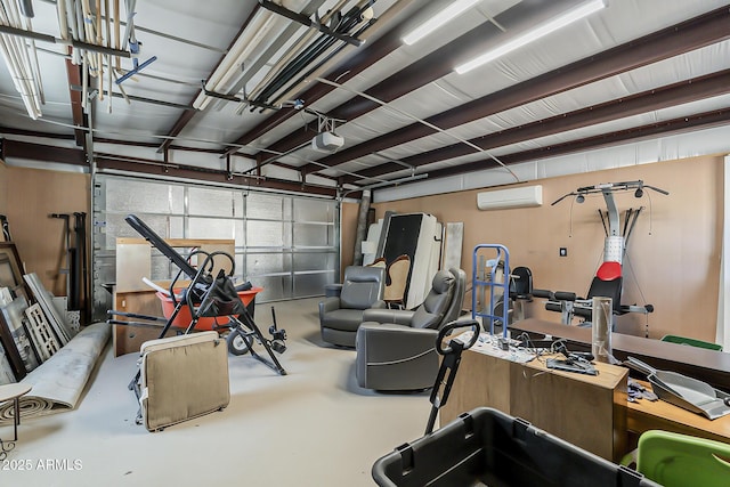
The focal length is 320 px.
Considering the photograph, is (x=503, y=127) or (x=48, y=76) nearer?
(x=48, y=76)

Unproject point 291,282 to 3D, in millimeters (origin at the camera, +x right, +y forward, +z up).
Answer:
(-1712, 7512, -903)

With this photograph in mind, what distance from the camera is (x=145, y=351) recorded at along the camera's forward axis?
7.47 feet

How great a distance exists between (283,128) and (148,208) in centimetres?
285

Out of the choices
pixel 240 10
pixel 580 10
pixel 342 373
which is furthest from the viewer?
pixel 342 373

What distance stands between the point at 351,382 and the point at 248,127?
4.16 meters

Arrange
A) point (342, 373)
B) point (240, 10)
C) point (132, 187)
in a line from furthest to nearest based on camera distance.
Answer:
point (132, 187) > point (342, 373) > point (240, 10)

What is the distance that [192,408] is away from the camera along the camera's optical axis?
2404mm

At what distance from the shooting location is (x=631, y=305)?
454 cm

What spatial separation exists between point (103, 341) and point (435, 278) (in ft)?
13.3

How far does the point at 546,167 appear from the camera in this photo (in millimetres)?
5520

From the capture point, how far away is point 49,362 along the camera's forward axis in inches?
118

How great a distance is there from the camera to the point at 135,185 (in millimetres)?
5582

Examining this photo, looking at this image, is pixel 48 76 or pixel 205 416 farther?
pixel 48 76

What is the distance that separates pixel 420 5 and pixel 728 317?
4.71 metres

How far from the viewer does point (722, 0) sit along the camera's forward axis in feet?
7.46

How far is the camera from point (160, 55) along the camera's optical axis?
311 cm

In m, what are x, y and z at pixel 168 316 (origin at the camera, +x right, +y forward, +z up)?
(-2.09, 3.43, -0.78)

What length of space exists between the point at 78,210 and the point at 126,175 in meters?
0.90

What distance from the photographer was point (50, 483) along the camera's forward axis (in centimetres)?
176

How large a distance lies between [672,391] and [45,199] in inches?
286

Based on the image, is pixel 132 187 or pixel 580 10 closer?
pixel 580 10

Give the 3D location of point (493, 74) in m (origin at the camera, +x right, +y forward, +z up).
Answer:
(1.33, 3.34, 1.75)
